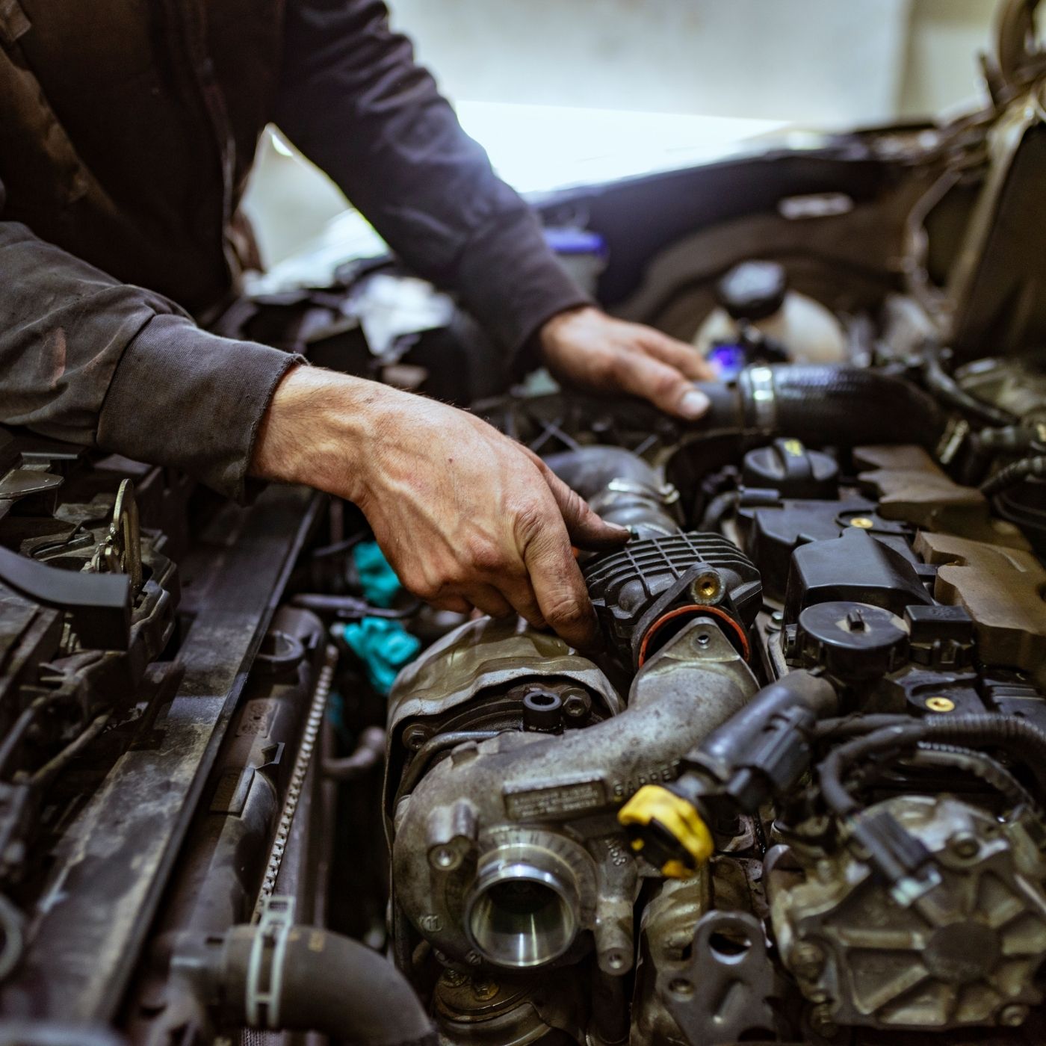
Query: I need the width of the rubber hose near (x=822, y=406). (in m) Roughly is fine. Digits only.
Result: 0.05
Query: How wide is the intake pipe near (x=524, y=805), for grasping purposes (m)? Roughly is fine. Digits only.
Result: 0.10
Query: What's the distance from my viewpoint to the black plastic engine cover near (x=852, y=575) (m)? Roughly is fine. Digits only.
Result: 0.71
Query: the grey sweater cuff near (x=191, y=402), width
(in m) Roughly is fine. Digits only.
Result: 0.08
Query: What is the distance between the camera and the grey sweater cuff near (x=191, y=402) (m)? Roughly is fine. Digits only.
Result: 0.75
